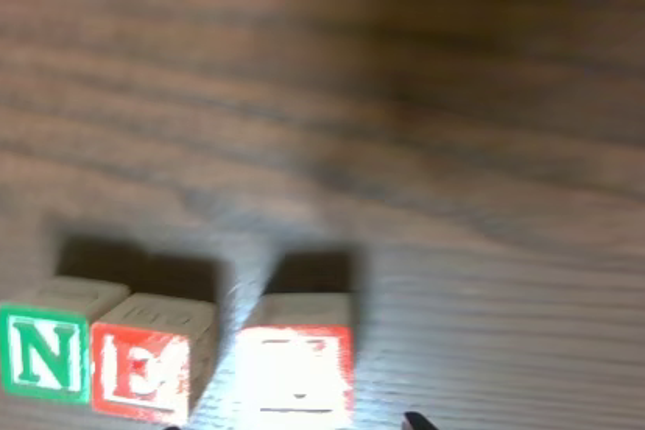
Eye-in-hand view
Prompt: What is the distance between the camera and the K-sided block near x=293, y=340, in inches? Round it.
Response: 5

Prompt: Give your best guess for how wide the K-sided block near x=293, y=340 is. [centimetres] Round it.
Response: 3

